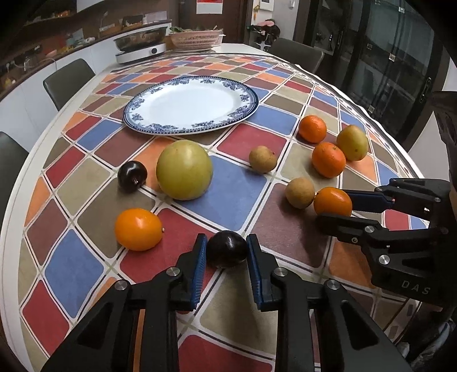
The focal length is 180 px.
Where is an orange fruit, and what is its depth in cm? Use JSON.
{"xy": [138, 229], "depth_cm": 10.9}
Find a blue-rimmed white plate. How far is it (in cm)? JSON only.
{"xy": [246, 110], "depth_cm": 22.7}
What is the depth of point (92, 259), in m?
0.113
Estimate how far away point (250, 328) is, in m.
0.096
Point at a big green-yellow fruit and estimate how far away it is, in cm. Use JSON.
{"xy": [184, 169], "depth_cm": 12.8}
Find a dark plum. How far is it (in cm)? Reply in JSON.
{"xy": [227, 249], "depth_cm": 10.4}
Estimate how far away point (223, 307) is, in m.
0.105
